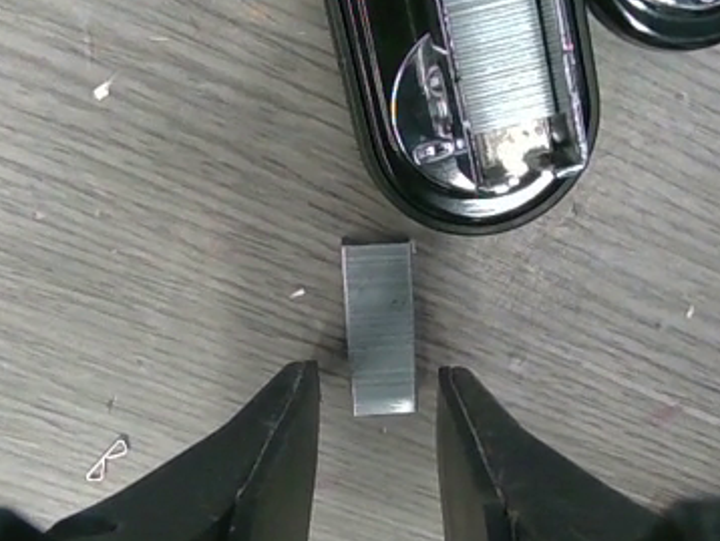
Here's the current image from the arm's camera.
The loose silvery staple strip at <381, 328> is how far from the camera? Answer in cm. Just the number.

14.9

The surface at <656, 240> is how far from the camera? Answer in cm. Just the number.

14.7

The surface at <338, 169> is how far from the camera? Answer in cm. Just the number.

14.2

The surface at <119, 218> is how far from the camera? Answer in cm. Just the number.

14.5

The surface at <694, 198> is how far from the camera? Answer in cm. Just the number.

14.5

